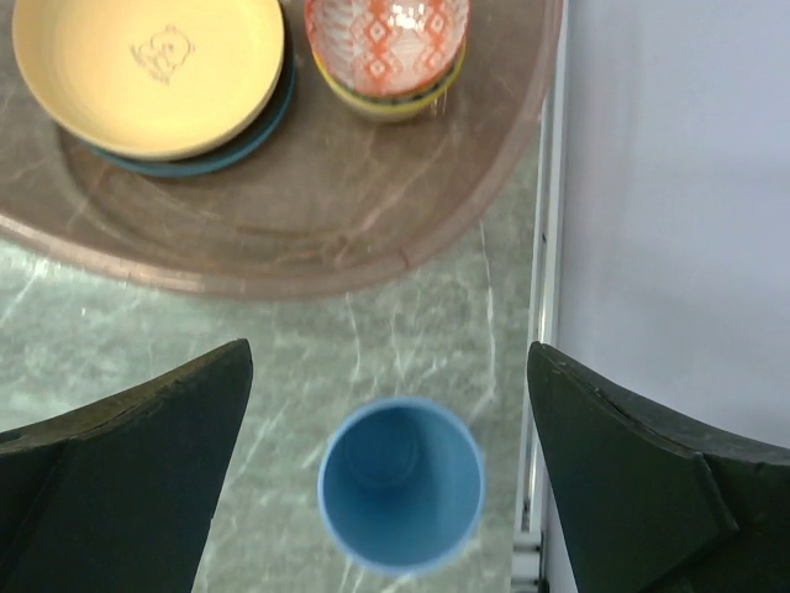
The straight-line distance between the gripper tips and the cup at 401,475 is 25 centimeters.
The remaining forward travel before the fingers are even with the plate at 149,79 is 30 centimeters.
For the fingertips to be even with the red-patterned bowl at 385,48, the arm must advance 32 centimeters.
Measured against the claw, the red-patterned bowl lies left.
